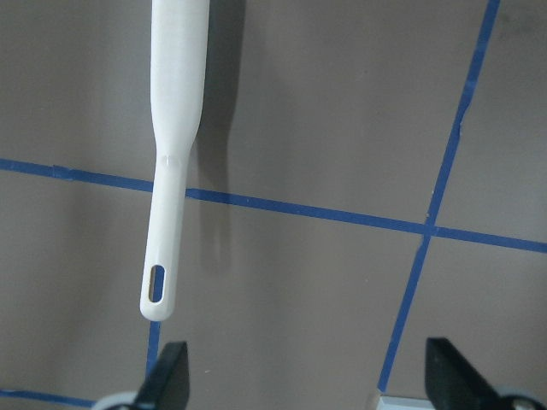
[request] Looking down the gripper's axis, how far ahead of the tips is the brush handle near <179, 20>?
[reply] 12.7 cm
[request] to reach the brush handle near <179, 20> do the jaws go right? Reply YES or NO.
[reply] NO
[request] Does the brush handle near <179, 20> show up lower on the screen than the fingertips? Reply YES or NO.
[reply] NO
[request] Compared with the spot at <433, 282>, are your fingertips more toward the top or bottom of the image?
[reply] bottom
